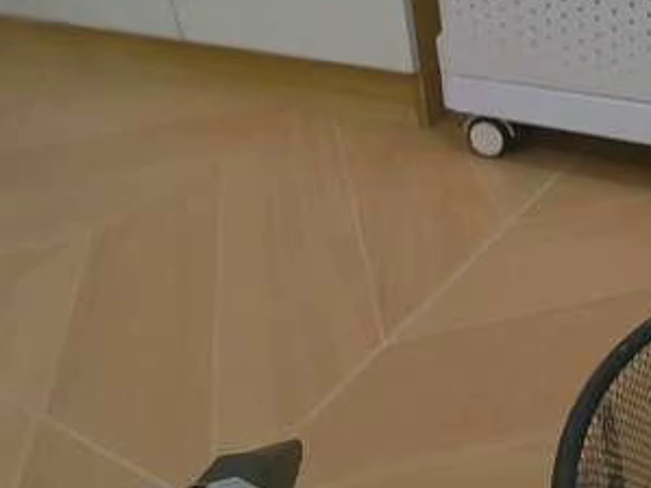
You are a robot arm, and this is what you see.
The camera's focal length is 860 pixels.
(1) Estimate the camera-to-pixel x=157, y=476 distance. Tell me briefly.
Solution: Roughly 0.631 meters.
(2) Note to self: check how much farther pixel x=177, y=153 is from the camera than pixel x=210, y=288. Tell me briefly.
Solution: 0.281 meters, approximately.
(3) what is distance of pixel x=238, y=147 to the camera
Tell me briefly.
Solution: The depth is 1.096 meters.
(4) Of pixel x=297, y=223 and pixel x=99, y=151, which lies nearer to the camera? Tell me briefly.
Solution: Pixel x=297, y=223 is closer to the camera.
